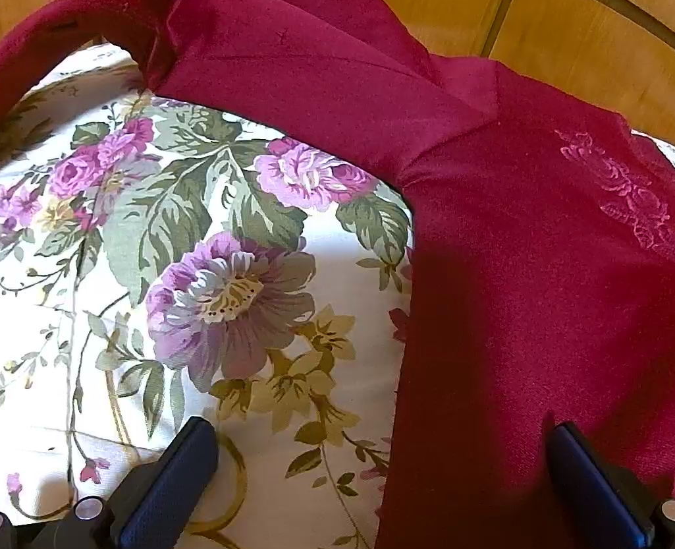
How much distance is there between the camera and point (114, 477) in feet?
0.274

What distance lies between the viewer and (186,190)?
0.152m

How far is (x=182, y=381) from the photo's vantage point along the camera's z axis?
106mm

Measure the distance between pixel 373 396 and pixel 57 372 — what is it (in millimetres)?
96

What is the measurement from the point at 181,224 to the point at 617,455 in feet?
0.540

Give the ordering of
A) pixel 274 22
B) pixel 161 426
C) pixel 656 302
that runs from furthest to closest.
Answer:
pixel 274 22 > pixel 656 302 > pixel 161 426

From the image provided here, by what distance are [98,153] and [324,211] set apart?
0.111 m

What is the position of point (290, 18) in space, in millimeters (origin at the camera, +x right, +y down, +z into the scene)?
(-25, -121, 165)

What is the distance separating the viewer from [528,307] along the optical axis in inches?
4.90

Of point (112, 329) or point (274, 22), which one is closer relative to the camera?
point (112, 329)

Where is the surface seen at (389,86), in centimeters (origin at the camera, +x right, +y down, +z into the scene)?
(2.1, -8.5, 16.9)

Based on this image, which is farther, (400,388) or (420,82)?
(420,82)

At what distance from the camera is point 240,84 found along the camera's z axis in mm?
176

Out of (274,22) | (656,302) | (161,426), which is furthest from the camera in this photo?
(274,22)

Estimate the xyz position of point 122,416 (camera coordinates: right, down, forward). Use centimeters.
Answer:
(-6.0, 3.7, 9.5)

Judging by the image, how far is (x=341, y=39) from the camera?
169 mm

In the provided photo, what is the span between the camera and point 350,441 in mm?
100

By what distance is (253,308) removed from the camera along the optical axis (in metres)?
0.125

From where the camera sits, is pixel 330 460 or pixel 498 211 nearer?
pixel 330 460

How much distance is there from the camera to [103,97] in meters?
0.186

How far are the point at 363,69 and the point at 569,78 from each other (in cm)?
33.6

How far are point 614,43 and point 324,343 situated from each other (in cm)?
46.1

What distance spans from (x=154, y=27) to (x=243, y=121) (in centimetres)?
7.3
